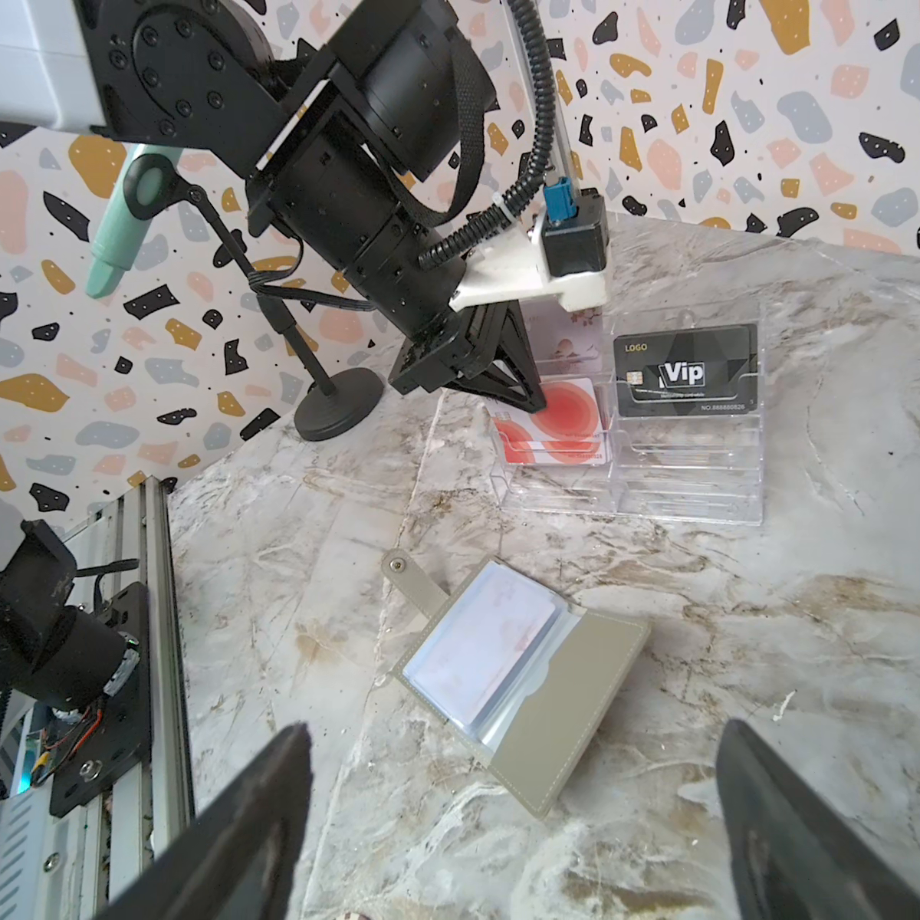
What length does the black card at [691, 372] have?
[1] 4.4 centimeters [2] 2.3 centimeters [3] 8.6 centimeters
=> [3] 8.6 centimeters
